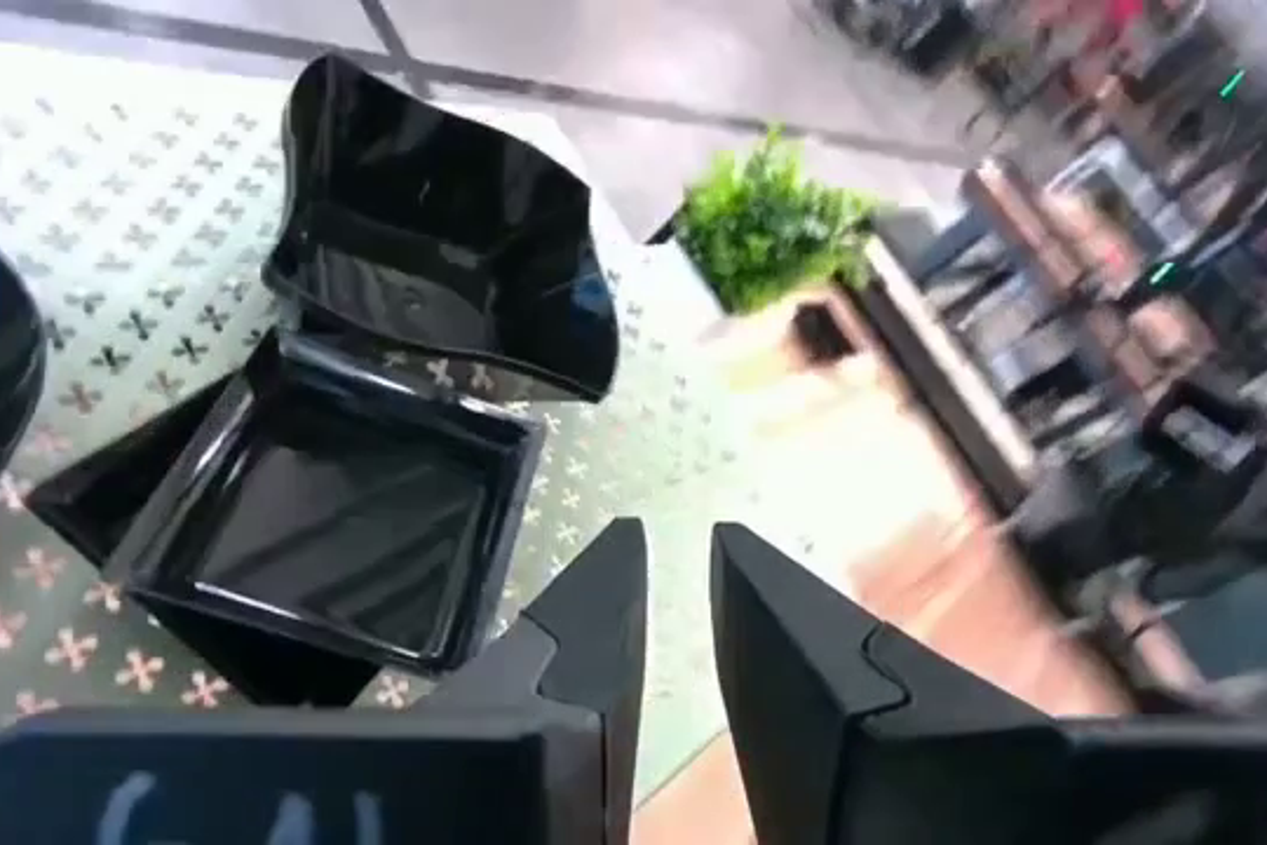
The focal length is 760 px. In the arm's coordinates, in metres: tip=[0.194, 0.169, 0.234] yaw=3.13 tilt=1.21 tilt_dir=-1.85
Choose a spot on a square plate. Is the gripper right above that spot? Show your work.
Square plate: pixel (315, 503)
Spot straight below the gripper: (446, 745)
Error right in the picture ≈ -0.042 m
Error up in the picture ≈ 0.035 m
Picture right, in the arm's axes = (cos(yaw), sin(yaw)) = (cos(3.13), sin(3.13)) = (-1.000, 0.012)
Picture up, in the arm's axes = (-sin(yaw), cos(yaw)) = (-0.012, -1.000)
Move = error right · picture right + error up · picture up = -0.042 · (-1.000, 0.012) + 0.035 · (-0.012, -1.000) = (0.042, -0.036) m
New position = tip + move = (0.194, 0.169) + (0.042, -0.036) = (0.236, 0.133) m
Distance to move = √(0.042² + (-0.036)²) = 0.055 m
Lined up (within 0.02 m)? 0.055 ≥ 0.02, so no
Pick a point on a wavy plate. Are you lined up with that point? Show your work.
Wavy plate: pixel (456, 224)
Spot straight below the gripper: (446, 745)
Error right in the picture ≈ -0.033 m
Error up in the picture ≈ 0.142 m
Picture right, in the arm's axes = (cos(yaw), sin(yaw)) = (cos(3.13), sin(3.13)) = (-1.000, 0.012)
Picture up, in the arm's axes = (-sin(yaw), cos(yaw)) = (-0.012, -1.000)
Move = error right · picture right + error up · picture up = -0.033 · (-1.000, 0.012) + 0.142 · (-0.012, -1.000) = (0.031, -0.142) m
New position = tip + move = (0.194, 0.169) + (0.031, -0.142) = (0.225, 0.027) m
Distance to move = √(0.031² + (-0.142)²) = 0.145 m
Lined up (within 0.02 m)? 0.145 ≥ 0.02, so no
